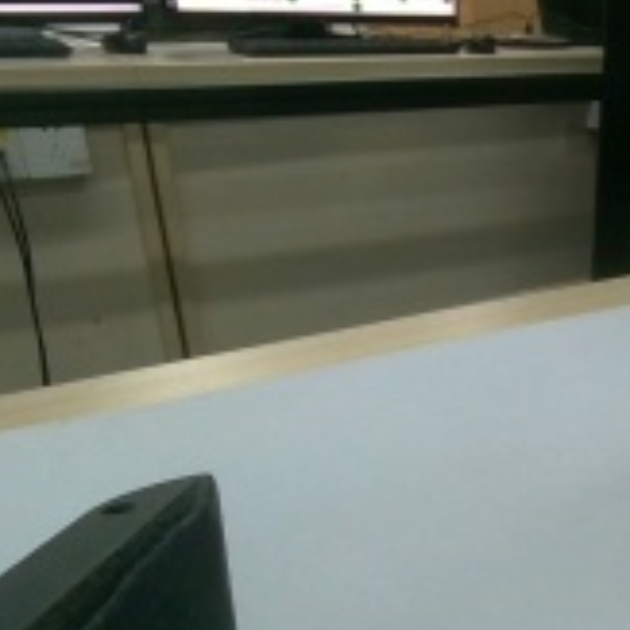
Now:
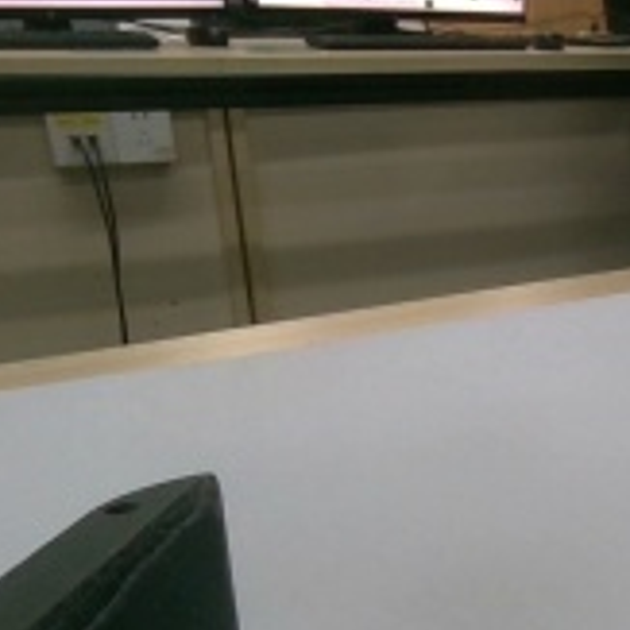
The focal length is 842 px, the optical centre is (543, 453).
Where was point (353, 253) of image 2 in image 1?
[285, 264]
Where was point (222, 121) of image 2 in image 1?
[140, 132]
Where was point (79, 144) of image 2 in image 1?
out of view
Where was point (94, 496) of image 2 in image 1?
out of view
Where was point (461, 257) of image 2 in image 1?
[398, 265]
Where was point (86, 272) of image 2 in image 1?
out of view
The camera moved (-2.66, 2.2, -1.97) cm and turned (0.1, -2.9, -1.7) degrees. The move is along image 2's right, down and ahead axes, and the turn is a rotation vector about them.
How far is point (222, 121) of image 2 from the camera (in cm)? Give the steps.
Same point in image 1: (140, 132)
Lens distortion: small
With the camera's turn undone = (140, 132) rotated by (-0.1, 2.9, 1.7) degrees = (201, 130)
Disparity in x = 201 - 222 = -21 px
Pixels from centre = 201 - 543 = -342 px
Depth = (focal length * move right - pixels from centre * move ahead) / disparity = (842 * (-2.66) - (-342) * (-1.97)) / (-21) = (-2239.72 - 673.74) / (-21) = -2913.46 / (-21) = 138.7 cm
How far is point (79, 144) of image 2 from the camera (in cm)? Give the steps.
Same point in image 1: out of view, so can't triangulate
Depth by eye ~ 125.0 cm
